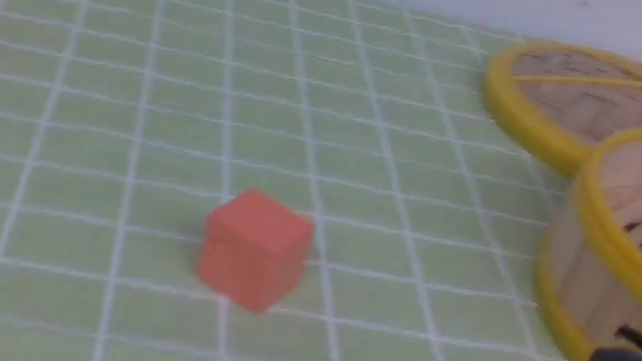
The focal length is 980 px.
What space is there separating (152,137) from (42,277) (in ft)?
0.446

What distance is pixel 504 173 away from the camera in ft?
1.986

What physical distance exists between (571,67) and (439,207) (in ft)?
0.821

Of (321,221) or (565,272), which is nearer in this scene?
(565,272)

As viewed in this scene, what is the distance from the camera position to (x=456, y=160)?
1.970 feet

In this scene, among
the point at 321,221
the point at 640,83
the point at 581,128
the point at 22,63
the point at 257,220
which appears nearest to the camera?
the point at 257,220

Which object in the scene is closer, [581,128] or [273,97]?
[273,97]

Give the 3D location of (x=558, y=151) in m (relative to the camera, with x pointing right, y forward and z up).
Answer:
(0.147, 0.616, 0.018)

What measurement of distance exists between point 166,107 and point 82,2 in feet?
0.427

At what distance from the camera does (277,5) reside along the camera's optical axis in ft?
2.396

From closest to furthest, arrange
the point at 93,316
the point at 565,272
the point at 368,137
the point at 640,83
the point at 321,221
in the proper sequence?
1. the point at 93,316
2. the point at 565,272
3. the point at 321,221
4. the point at 368,137
5. the point at 640,83

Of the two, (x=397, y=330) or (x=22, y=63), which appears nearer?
(x=397, y=330)

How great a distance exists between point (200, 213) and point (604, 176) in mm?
223

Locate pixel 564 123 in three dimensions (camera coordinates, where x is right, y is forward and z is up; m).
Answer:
(0.161, 0.659, 0.038)

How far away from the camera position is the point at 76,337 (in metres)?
0.381

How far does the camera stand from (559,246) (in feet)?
1.527

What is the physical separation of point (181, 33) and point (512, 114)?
22.1 centimetres

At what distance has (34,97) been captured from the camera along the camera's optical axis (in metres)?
0.522

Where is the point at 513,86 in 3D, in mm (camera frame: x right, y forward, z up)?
(129, 668, 63)

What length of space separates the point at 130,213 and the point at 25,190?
50mm

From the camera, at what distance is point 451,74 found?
717 mm

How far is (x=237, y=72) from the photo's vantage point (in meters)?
0.616

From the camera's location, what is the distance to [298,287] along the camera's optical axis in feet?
1.478
